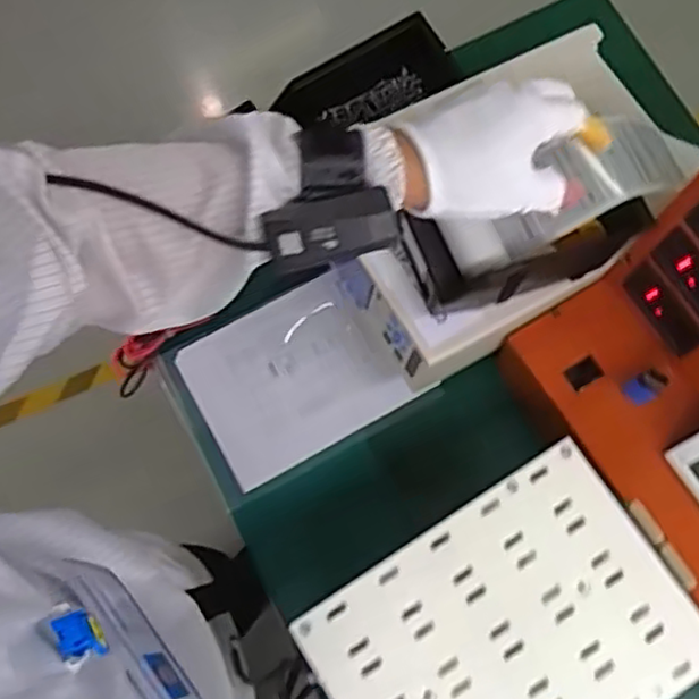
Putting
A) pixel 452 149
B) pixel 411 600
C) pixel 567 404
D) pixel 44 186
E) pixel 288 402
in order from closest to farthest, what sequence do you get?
pixel 44 186, pixel 452 149, pixel 411 600, pixel 567 404, pixel 288 402

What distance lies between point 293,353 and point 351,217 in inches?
13.64

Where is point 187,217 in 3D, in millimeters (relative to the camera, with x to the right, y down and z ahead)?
(-86, -70, 411)

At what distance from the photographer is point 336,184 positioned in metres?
0.42

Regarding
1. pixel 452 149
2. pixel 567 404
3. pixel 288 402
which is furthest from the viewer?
pixel 288 402

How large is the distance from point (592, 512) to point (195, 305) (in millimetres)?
305

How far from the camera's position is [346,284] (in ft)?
2.32

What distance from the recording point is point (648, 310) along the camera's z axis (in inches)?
25.24

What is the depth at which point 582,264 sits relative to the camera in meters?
0.62

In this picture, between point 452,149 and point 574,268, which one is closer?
point 452,149

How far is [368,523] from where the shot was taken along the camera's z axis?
67.5cm

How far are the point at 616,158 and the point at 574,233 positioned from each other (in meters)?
0.09

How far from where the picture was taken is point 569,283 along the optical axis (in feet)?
2.07

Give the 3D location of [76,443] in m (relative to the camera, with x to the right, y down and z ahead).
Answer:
(-0.498, 0.171, 1.389)

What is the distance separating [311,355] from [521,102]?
34.9 cm

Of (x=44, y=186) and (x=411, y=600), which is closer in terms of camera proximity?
(x=44, y=186)

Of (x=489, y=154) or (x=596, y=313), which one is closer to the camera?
(x=489, y=154)

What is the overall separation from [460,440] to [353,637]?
0.23 m

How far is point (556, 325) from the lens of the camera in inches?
26.10

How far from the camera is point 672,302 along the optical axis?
24.20 inches

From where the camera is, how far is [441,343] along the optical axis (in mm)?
604

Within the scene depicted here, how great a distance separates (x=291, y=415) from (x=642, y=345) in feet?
1.05

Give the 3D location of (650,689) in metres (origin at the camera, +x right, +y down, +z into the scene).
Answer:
(0.198, 0.223, 0.493)
